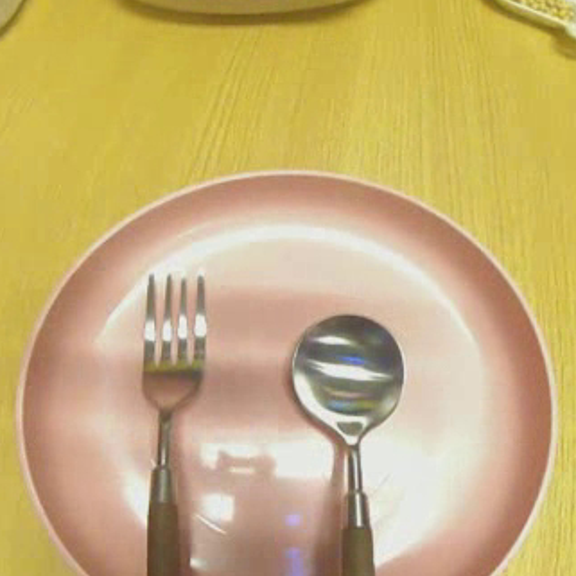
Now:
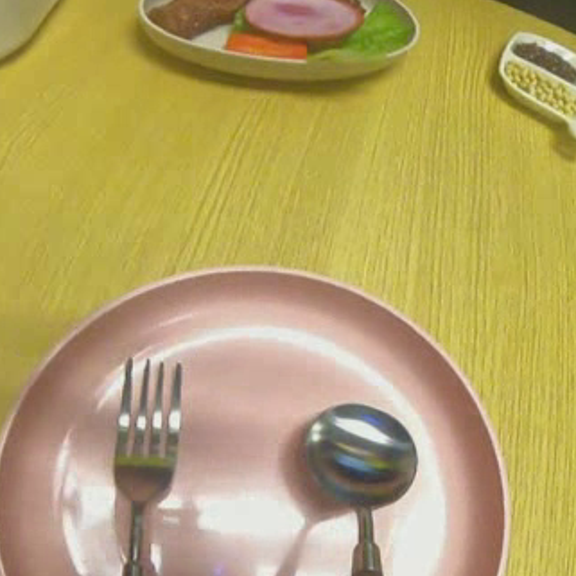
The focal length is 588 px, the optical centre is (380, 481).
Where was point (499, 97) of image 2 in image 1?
[492, 9]
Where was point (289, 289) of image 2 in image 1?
[301, 190]
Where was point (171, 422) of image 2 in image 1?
[196, 326]
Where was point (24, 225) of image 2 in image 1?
[32, 172]
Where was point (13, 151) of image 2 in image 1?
[11, 113]
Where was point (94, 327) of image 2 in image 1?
[108, 247]
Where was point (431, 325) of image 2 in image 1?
[453, 214]
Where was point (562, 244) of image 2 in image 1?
out of view
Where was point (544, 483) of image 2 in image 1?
out of view
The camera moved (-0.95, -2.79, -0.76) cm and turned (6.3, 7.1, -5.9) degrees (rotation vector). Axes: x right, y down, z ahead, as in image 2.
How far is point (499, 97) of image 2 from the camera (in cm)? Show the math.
Same point in image 1: (492, 9)
Lens distortion: too large to triangulate
Estimated depth ≈ 36.3 cm
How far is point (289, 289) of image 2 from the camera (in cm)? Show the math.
Same point in image 1: (301, 190)
Lens distortion: too large to triangulate
Estimated depth ≈ 23.3 cm
